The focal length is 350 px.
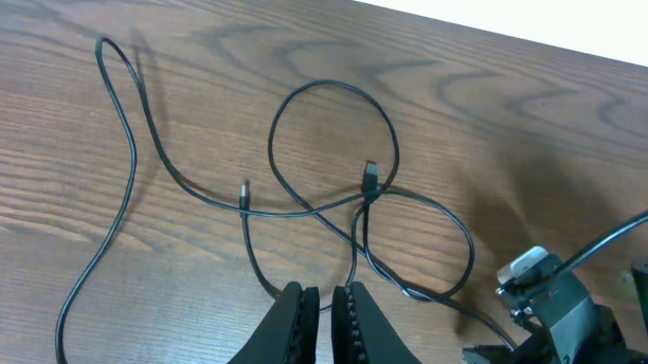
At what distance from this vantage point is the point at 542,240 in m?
0.416

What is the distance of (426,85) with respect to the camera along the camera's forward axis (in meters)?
0.439

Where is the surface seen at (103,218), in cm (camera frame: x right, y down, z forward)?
(-22.8, 3.8, 35.4)

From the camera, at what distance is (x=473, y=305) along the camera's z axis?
0.388m

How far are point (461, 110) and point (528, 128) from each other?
0.315 feet

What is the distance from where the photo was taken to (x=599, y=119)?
0.466 metres

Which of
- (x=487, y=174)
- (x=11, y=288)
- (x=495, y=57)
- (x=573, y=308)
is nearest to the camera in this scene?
(x=573, y=308)

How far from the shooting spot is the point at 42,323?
32.7 centimetres

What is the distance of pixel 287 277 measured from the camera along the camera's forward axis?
0.366 m

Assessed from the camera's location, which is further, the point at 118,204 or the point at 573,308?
the point at 118,204

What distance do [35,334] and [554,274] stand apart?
464mm

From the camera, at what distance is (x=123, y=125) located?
0.376 m

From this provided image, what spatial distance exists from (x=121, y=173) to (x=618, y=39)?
0.645 m

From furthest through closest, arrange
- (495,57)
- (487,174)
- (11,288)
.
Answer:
(495,57) > (487,174) > (11,288)

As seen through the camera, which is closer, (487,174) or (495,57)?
(487,174)

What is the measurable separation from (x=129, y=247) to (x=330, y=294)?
21.4 cm

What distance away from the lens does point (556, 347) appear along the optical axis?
25.4 centimetres

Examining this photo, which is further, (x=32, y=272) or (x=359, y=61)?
(x=359, y=61)

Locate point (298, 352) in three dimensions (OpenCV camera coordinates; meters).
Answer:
(-0.005, 0.035, 0.069)

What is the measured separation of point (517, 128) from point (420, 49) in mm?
163

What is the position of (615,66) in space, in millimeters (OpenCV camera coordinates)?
(422, -168, 490)

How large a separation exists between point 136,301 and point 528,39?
58.9 centimetres

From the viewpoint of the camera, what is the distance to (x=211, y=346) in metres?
0.343
